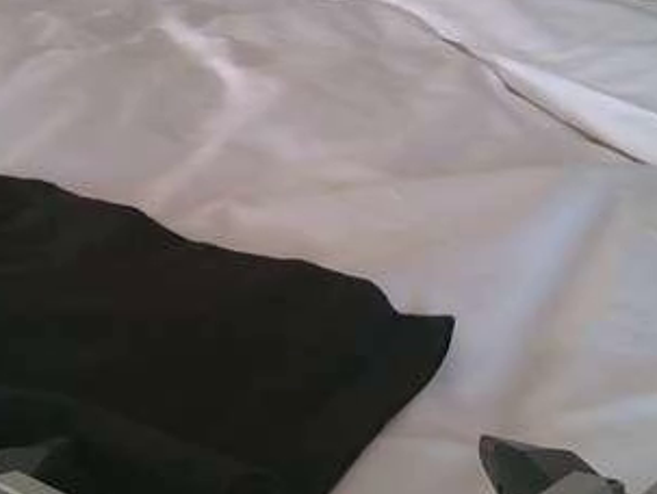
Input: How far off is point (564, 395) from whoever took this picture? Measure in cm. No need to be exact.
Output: 29
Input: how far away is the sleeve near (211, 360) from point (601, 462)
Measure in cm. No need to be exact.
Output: 12
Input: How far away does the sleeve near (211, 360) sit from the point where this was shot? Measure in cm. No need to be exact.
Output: 27
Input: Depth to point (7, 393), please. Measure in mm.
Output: 233
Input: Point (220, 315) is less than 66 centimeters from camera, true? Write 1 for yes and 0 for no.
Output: 1
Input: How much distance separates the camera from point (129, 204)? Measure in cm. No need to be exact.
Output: 40
